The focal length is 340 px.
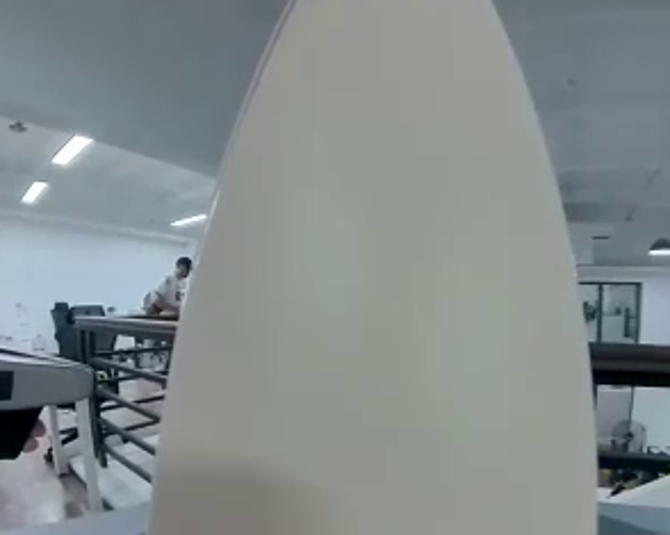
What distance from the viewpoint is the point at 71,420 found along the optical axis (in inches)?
83.98

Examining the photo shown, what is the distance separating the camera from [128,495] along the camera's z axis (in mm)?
1436

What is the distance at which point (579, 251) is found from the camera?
17.094 ft

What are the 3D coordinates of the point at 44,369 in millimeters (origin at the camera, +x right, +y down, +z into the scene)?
(-193, 60, 184)

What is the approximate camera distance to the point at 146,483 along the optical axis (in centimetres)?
154.8

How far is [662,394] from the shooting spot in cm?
434.7

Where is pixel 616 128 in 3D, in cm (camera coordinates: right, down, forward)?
(315.0, -172.3, 317.1)

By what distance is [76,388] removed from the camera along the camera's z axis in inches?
7.94

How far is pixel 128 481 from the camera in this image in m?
1.555

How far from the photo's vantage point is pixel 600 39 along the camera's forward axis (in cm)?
230.4
